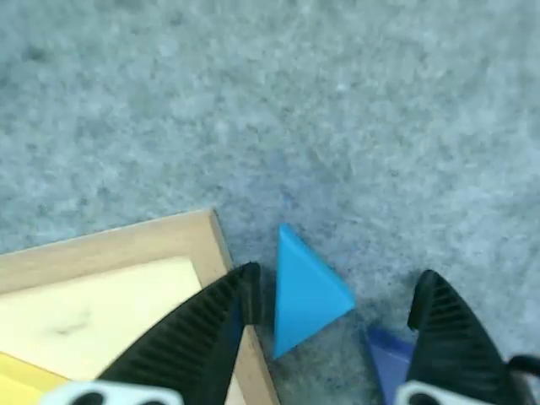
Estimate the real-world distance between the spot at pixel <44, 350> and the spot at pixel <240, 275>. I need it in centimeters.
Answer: around 8.3cm
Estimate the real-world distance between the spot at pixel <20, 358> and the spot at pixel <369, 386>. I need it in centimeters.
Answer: around 12.9cm
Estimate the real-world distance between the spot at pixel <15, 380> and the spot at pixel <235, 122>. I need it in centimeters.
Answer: around 12.9cm
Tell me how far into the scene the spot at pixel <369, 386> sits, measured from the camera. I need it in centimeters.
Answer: around 14.2cm
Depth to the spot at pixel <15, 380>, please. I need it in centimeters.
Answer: around 14.1cm
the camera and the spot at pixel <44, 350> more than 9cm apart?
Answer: yes
